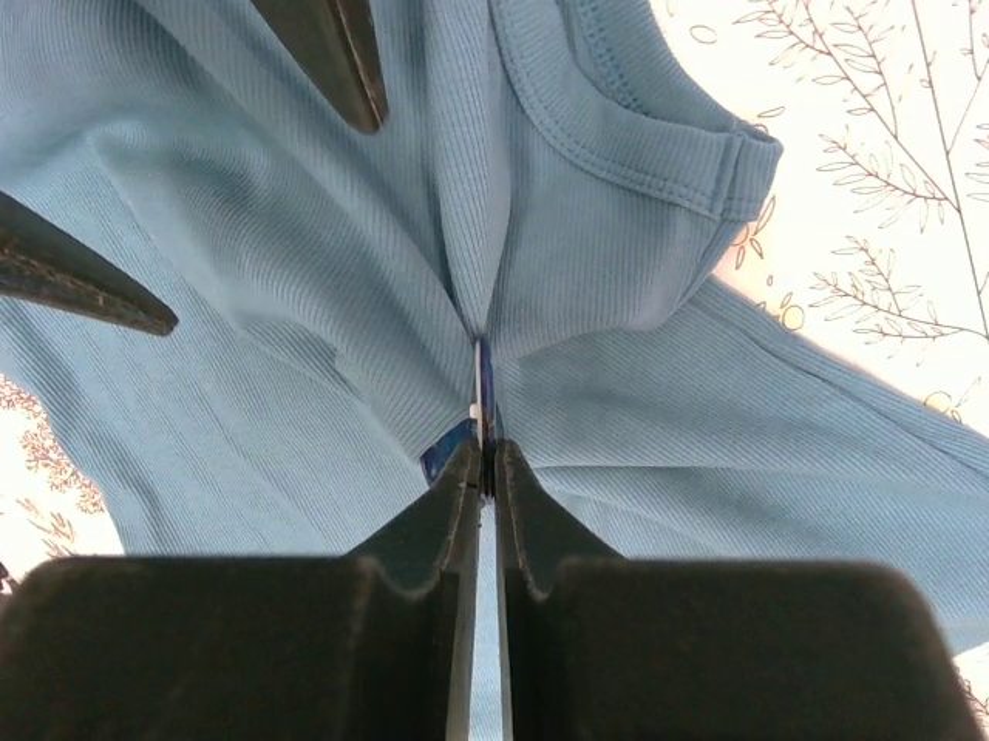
fingertip-to-garment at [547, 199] lateral offset: Right: 16 mm.
end effector to the garment axial: 68 mm.
